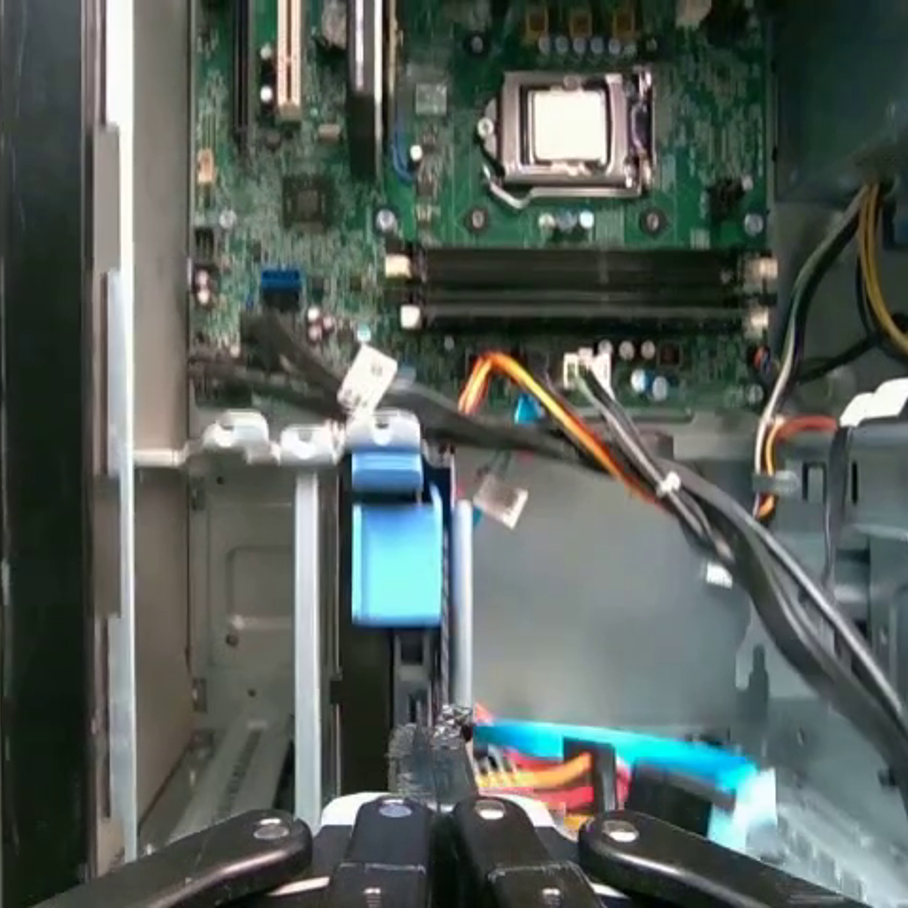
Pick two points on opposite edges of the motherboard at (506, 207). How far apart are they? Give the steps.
Actual size ≈ 24.5 cm
Opposite edges: (195, 207), (767, 207)
Apparent size = 767 - 195 = 572 px
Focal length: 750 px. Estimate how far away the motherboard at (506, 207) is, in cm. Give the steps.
Depth = focal length × actual size / apparent size = 750 × 24.5 / 572 = 32.1 cm
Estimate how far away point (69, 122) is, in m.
0.157
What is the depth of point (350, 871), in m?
0.094
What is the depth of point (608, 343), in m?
0.310
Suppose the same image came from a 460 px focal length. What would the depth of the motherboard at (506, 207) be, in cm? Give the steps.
Depth = focal length × actual size / apparent size = 460 × 24.5 / 572 = 19.7 cm
